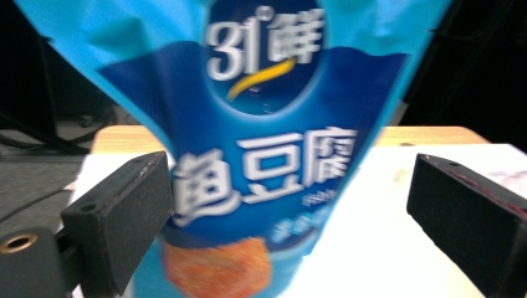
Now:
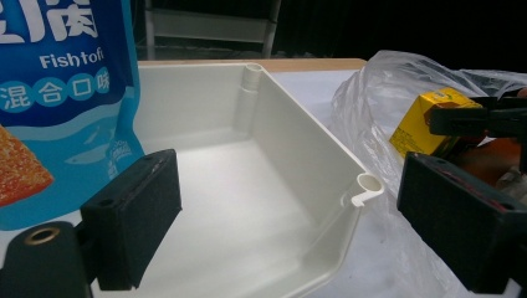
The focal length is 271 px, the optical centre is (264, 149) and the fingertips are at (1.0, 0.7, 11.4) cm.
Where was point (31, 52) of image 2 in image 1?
[302, 195]
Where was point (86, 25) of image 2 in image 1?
[339, 169]
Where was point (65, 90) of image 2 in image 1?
[312, 220]
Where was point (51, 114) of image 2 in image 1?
[294, 240]
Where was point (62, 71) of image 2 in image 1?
[314, 205]
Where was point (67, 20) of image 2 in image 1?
[328, 166]
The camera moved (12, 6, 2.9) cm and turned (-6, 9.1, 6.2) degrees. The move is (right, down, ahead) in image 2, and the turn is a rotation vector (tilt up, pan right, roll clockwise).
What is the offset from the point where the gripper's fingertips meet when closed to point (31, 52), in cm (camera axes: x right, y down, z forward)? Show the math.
Match in image 1: (302, 195)
Lens distortion: small
Corrected for the turn = (302, 195) rotated by (6, -9.1, -6.2) degrees = (262, 164)
Shift in x = 262 - 31 = 231 px
Pixels from centre = 262 - 264 = -2 px
Depth = (focal length · move right - pixels from centre · move ahead) / shift = (271 · 12 - (-2) · 2.9) / 231 = (3252 - (-5.8)) / 231 = 3257.8 / 231 = 14.1 cm
Right of the camera = (x - centre x) · depth / focal length = (31 - 264) · 14.1 / 271 = -12.1 cm
Down from the camera = (y - centre y) · depth / focal length = (52 - 149) · 14.1 / 271 = -5.0 cm
From the fingertips = (right, down, depth) - fingertips = (-12.1, -5.0, 14.1) - (1.0, 0.7, 11.4) = (-13.1, -5.7, 2.7) cm
Would closing now pinch that exact spot? no
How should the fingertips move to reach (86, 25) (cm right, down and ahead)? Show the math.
Match in image 1: (339, 169)
Lens distortion: small
Corrected for the turn = (339, 169) rotated by (6, -9.1, -6.2) degrees = (294, 135)
Shift in x = 294 - 86 = 208 px
Pixels from centre = 294 - 264 = 30 px
Depth = (focal length · move right - pixels from centre · move ahead) / shift = (271 · 12 - 30 · 2.9) / 208 = (3252 - 87) / 208 = 3165 / 208 = 15.2 cm
Right of the camera ≈ -10.1 cm
Down from the camera ≈ -7.1 cm
From the fingertips = (right, down, depth) - fingertips = (-10.1, -7.1, 15.2) - (1.0, 0.7, 11.4) = (-11.1, -7.8, 3.8) cm
Would closing now pinch that exact spot? no
